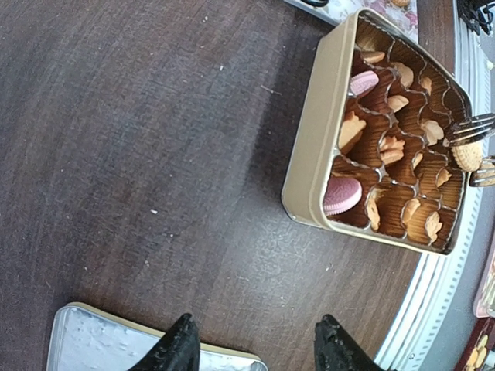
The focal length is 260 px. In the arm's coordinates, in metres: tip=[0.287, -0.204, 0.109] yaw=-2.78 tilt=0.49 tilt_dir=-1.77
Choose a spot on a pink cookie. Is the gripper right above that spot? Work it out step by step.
Pink cookie: pixel (344, 191)
Spot straight below the gripper: (219, 260)
Error right in the picture ~ 0.083 m
Error up in the picture ~ 0.053 m
Picture right, in the arm's axes = (cos(yaw), sin(yaw)) = (cos(-2.78), sin(-2.78)) = (-0.935, -0.354)
Picture up, in the arm's axes = (-sin(yaw), cos(yaw)) = (0.354, -0.935)
Move = error right * picture right + error up * picture up = 0.083 * (-0.935, -0.354) + 0.053 * (0.354, -0.935) = (-0.059, -0.079) m
Goal = tip + move = (0.287, -0.204) + (-0.059, -0.079) = (0.228, -0.283) m
Length of the move = sqrt((-0.059)**2 + (-0.079)**2) = 0.099 m
Lined up (within 0.02 m)? 0.099 >= 0.02, so no
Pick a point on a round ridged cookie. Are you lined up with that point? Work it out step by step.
Round ridged cookie: pixel (468, 154)
Spot straight below the gripper: (219, 260)
Error right in the picture ~ 0.212 m
Error up in the picture ~ 0.088 m
Picture right, in the arm's axes = (cos(yaw), sin(yaw)) = (cos(-2.78), sin(-2.78)) = (-0.935, -0.354)
Picture up, in the arm's axes = (-sin(yaw), cos(yaw)) = (0.354, -0.935)
Move = error right * picture right + error up * picture up = 0.212 * (-0.935, -0.354) + 0.088 * (0.354, -0.935) = (-0.167, -0.157) m
Goal = tip + move = (0.287, -0.204) + (-0.167, -0.157) = (0.120, -0.361) m
Length of the move = sqrt((-0.167)**2 + (-0.157)**2) = 0.229 m
Lined up (within 0.02 m)? 0.229 >= 0.02, so no
